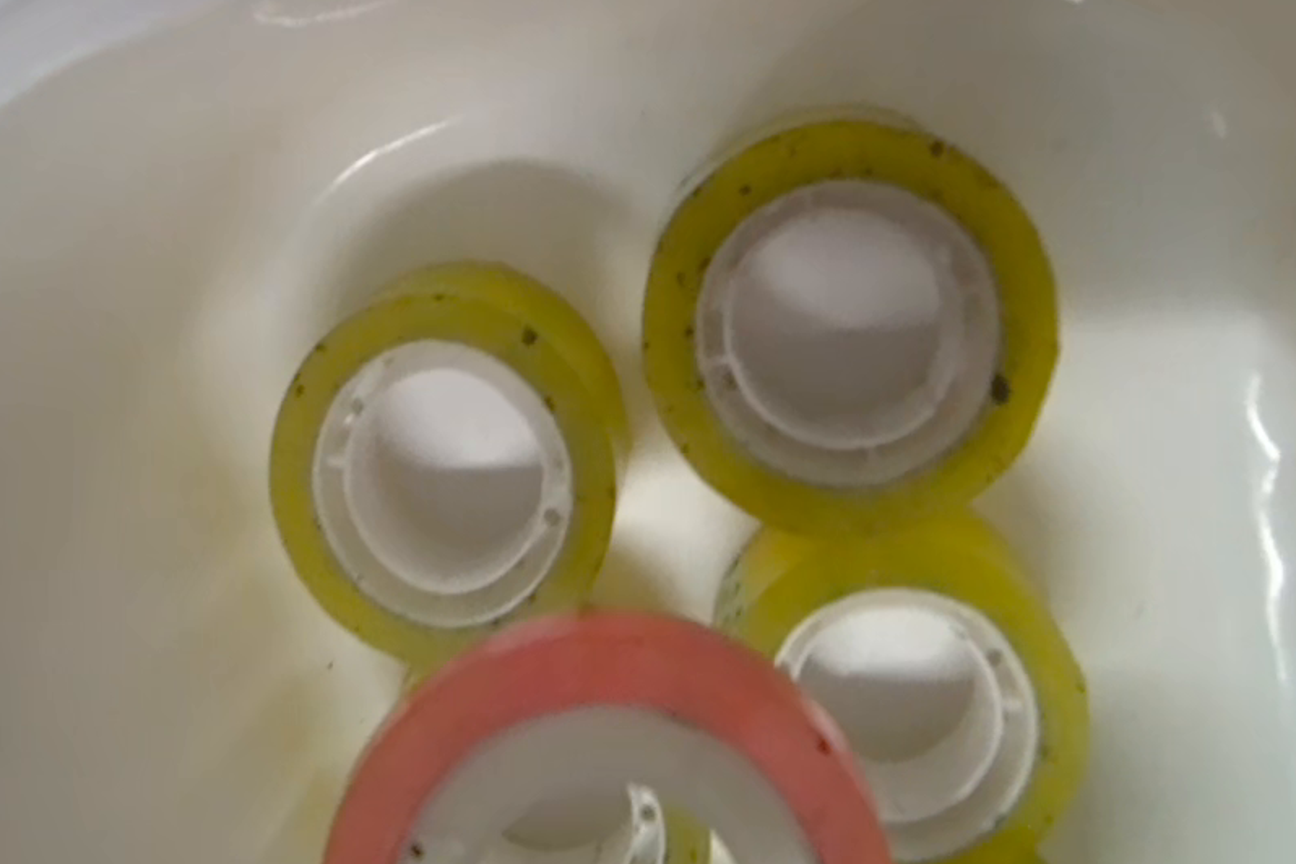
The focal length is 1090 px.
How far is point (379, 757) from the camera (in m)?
0.09
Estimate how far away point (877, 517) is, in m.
0.14
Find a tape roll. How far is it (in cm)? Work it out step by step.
Pixel: (846, 278)
Edges: (850, 117), (850, 531)
Size in pixels = 531 - 117 = 414 px
Physical size ≈ 4.7 cm
Distance = focal length * physical size / size in pixels = 1090 * 4.7 / 414 = 12.4 cm
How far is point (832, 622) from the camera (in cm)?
14.4
